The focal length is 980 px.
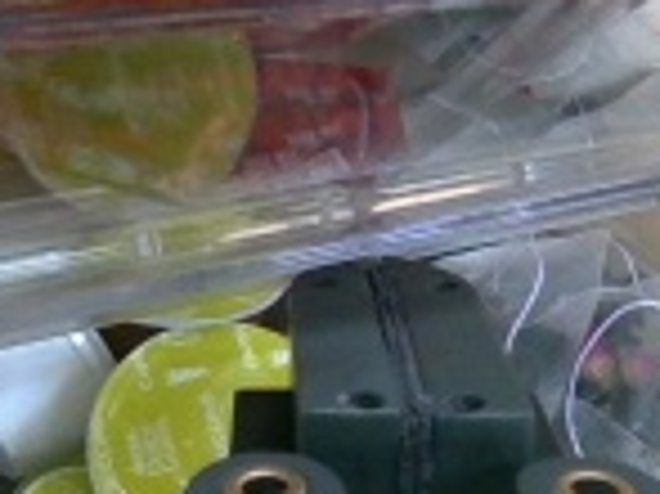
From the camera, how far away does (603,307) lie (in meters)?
0.249

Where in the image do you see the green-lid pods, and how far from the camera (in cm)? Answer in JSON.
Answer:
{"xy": [190, 410], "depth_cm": 18.6}

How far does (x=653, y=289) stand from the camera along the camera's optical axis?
25.3 centimetres

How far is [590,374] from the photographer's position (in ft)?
0.809

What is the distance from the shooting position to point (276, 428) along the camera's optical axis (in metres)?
0.090

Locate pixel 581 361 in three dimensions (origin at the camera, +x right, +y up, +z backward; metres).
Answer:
(0.063, -0.029, -0.247)

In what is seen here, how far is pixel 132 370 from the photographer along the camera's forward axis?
0.617ft

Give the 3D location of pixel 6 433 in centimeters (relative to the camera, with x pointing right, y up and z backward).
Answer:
(-6.6, -3.8, -19.4)

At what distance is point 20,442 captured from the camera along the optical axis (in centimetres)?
19.5

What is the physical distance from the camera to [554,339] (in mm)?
243

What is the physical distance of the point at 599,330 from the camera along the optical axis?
0.813 ft
